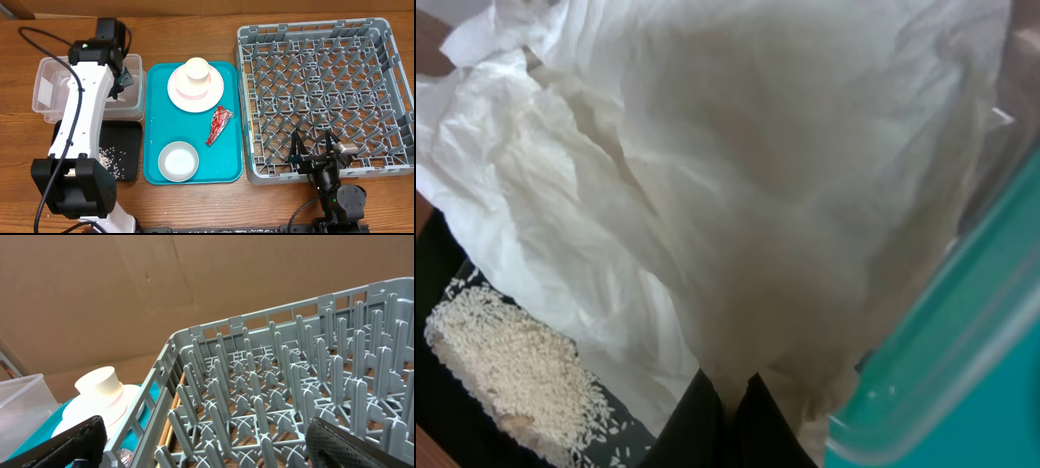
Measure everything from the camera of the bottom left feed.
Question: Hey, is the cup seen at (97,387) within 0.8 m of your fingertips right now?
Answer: Yes.

